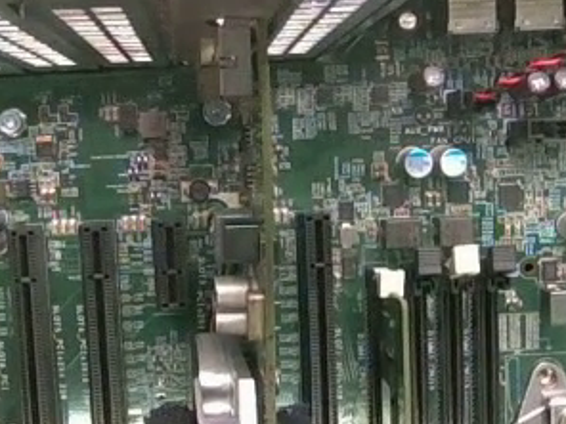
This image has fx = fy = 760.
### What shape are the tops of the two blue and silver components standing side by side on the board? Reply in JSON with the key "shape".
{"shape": "round"}

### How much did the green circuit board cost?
Can't tell from the photo.

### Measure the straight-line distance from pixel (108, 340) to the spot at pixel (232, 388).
8.0 centimeters

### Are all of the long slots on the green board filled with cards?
No, some of the long slots are empty.

